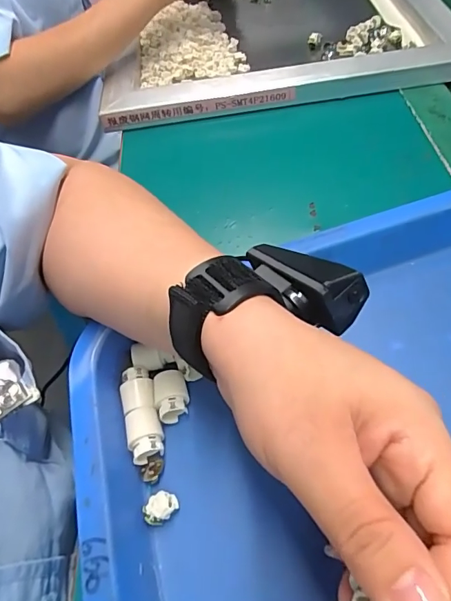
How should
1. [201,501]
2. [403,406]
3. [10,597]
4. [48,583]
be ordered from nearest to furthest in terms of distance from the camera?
[403,406]
[10,597]
[48,583]
[201,501]

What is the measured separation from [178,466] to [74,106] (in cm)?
55.2

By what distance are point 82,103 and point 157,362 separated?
0.507 m

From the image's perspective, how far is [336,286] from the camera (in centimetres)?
21.6

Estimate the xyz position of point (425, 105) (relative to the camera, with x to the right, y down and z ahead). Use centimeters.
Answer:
(21.1, -20.6, 44.0)

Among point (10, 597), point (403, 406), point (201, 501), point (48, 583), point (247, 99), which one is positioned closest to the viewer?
point (403, 406)

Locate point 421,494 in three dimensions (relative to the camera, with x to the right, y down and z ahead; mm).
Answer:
(63, 61, 151)

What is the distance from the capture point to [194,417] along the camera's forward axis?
0.294 metres

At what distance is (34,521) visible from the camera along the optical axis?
0.234m

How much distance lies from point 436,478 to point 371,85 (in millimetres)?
423

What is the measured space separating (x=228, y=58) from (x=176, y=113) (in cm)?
11.8

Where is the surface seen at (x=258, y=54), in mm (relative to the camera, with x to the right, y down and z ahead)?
(43, -320, 535)

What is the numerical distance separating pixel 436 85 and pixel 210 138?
25.7 cm

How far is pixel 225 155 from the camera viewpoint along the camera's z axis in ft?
1.718

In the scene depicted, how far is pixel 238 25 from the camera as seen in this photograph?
0.572 metres

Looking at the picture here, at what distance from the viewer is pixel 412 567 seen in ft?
0.442

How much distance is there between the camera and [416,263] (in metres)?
0.336

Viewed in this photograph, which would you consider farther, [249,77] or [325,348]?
[249,77]

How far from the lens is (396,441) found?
0.153 meters

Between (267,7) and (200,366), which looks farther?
(267,7)

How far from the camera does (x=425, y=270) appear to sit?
33.4 cm

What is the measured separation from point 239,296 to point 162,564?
0.518ft

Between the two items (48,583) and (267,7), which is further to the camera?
(267,7)
